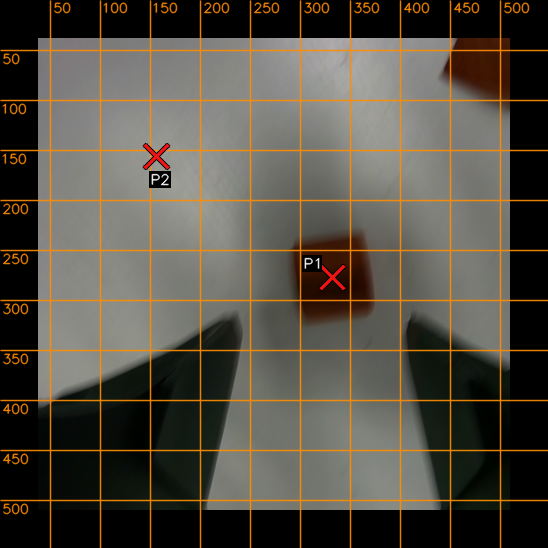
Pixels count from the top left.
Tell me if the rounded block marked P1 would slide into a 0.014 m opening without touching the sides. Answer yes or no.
No
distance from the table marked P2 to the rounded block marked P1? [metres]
~0.084 m
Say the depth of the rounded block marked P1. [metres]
~0.153 m
